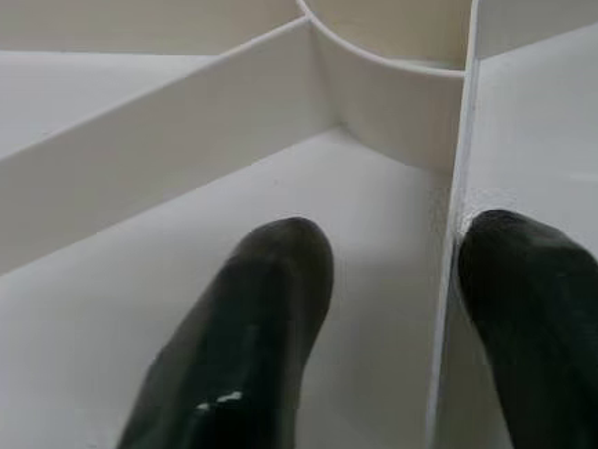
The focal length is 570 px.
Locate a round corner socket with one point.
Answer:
[381, 15]

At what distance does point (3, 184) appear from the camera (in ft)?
0.481

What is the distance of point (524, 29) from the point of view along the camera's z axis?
134 mm

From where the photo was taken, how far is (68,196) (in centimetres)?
14.9

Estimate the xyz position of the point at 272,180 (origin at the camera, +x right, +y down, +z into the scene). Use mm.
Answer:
(-6, -12, 149)

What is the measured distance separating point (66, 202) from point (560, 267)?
0.408 ft

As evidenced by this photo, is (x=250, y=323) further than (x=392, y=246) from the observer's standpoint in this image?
No

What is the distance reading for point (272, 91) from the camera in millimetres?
137

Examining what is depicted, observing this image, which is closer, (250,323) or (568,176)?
(250,323)

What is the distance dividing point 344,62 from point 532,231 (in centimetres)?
6.6

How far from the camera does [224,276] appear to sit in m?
0.074

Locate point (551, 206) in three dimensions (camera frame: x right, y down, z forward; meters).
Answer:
(0.056, -0.004, 0.120)

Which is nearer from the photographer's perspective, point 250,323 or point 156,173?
point 250,323

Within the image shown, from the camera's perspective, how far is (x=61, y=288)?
16.0 cm

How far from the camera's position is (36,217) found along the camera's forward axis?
5.98 inches

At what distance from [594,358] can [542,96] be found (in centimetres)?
9.0

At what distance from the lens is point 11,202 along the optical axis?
0.149 m

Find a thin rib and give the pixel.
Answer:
(463,141)

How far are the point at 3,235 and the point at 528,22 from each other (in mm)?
146
